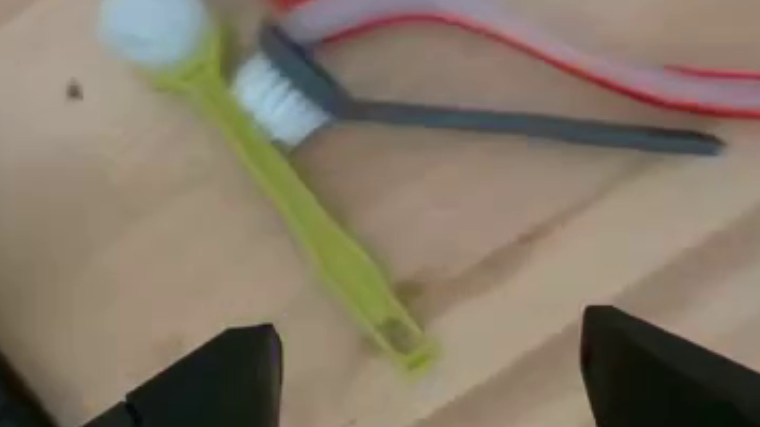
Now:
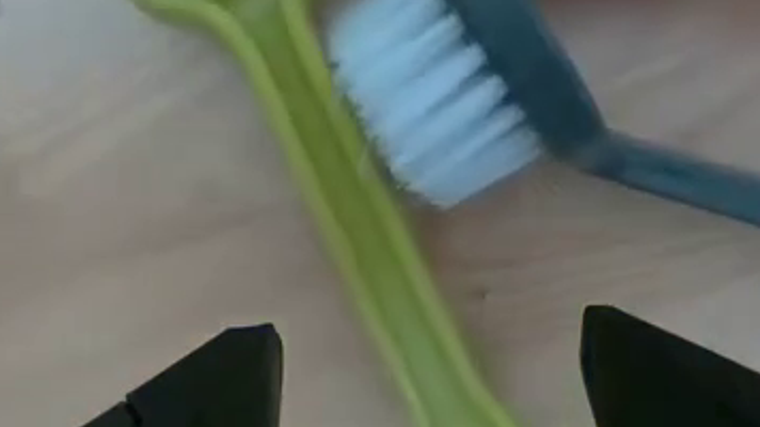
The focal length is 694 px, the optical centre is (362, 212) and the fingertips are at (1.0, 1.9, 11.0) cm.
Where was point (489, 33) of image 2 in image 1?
[290, 72]
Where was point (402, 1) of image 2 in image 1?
[256, 65]
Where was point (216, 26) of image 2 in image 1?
[185, 91]
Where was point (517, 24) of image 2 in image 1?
[299, 67]
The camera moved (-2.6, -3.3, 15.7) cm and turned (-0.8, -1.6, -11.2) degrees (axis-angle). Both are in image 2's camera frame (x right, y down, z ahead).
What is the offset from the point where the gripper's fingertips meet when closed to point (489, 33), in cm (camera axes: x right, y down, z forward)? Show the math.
Match in image 1: (290, 72)
Lens distortion: small
Corrected for the turn = (290, 72) rotated by (0.8, 1.6, 11.2) degrees = (339, 53)
Parallax in x = 339 - 489 = -150 px
Pixels from centre = 339 - 362 = -23 px
Depth = (focal length * move right - pixels from centre * move ahead) / parallax = (694 * (-2.6) - (-23) * 15.7) / (-150) = (-1804.4 - (-361.1)) / (-150) = -1443.3 / (-150) = 9.6 cm
Right of the camera = (x - centre x) * depth / focal length = (489 - 362) * 9.6 / 694 = 1.8 cm
Down from the camera = (y - centre y) * depth / focal length = (33 - 212) * 9.6 / 694 = -2.5 cm
Offset = (right, down, depth) - fingertips = (1.8, -2.5, 9.6) - (1.0, 1.9, 11.0) = (0.8, -4.4, -1.4) cm
Would closing now pinch that exact spot? no
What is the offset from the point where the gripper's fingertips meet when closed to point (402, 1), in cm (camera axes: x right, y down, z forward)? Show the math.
Match in image 1: (256, 65)
Lens distortion: small
Corrected for the turn = (256, 65) rotated by (0.8, 1.6, 11.2) degrees = (307, 39)
Parallax in x = 307 - 402 = -95 px
Pixels from centre = 307 - 362 = -55 px
Depth = (focal length * move right - pixels from centre * move ahead) / parallax = (694 * (-2.6) - (-55) * 15.7) / (-95) = (-1804.4 - (-863.5)) / (-95) = -940.9 / (-95) = 9.9 cm
Right of the camera = (x - centre x) * depth / focal length = (402 - 362) * 9.9 / 694 = 0.6 cm
Down from the camera = (y - centre y) * depth / focal length = (1 - 212) * 9.9 / 694 = -3.0 cm
Offset = (right, down, depth) - fingertips = (0.6, -3.0, 9.9) - (1.0, 1.9, 11.0) = (-0.4, -4.9, -1.1) cm
Would closing now pinch that exact spot? no
